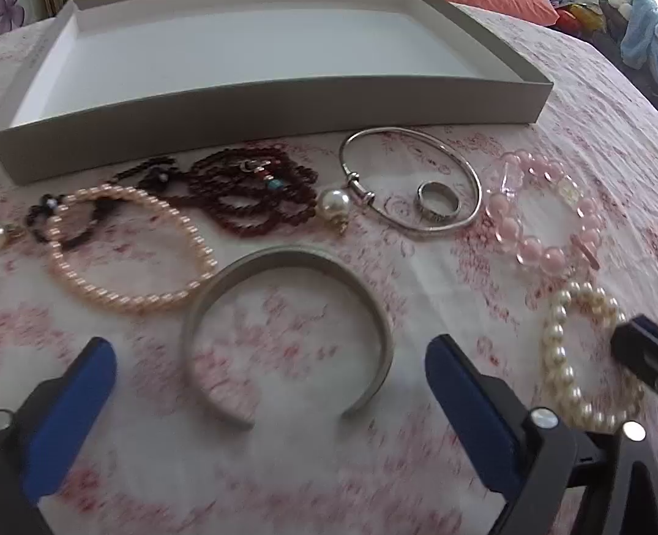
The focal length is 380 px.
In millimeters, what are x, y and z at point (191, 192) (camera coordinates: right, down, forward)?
(-56, -31, 146)

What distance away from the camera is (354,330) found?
0.422ft

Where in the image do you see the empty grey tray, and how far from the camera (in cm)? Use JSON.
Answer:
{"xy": [274, 125], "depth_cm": 16.4}

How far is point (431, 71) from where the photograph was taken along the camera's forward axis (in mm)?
237

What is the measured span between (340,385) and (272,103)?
4.65 inches

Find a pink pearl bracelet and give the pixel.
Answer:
(127, 306)

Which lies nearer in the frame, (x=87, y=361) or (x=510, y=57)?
(x=87, y=361)

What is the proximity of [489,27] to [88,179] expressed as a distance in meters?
0.428

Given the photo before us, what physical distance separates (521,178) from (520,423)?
0.153 m

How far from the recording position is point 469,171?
0.183 m

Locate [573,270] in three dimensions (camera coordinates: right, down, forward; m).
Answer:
(0.123, 0.004, 0.159)

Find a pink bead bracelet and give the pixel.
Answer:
(543, 260)

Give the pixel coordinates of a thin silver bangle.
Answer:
(396, 133)

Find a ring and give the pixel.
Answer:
(439,219)

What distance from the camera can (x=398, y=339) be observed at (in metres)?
0.129

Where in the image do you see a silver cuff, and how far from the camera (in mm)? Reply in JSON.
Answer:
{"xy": [286, 260], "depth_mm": 137}

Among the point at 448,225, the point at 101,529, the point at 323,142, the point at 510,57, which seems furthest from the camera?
the point at 510,57

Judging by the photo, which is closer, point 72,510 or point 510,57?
point 72,510

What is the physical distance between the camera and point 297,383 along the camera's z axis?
0.380 feet

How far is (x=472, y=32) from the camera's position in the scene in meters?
0.250

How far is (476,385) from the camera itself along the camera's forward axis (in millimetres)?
88

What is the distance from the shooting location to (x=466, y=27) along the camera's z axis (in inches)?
10.01

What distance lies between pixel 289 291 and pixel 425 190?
82mm
